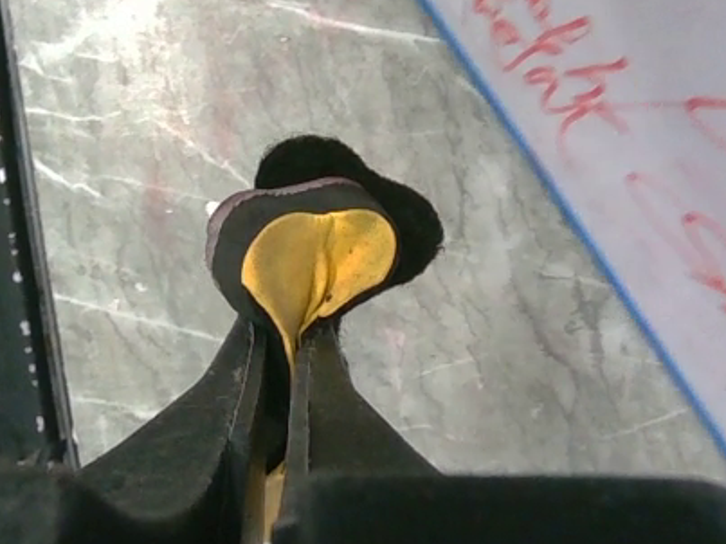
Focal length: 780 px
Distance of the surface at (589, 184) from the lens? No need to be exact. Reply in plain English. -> The camera sees the surface at (589, 184) at a depth of 27 centimeters.
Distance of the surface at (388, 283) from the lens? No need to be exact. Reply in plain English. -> The camera sees the surface at (388, 283) at a depth of 15 centimeters.
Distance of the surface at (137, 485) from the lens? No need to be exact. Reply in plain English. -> The camera sees the surface at (137, 485) at a depth of 7 centimeters.
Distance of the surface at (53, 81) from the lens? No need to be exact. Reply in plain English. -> The camera sees the surface at (53, 81) at a depth of 30 centimeters.
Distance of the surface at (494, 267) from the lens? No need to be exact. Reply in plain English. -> The camera sees the surface at (494, 267) at a depth of 29 centimeters.
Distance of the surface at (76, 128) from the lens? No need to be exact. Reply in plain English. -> The camera sees the surface at (76, 128) at a depth of 30 centimeters.
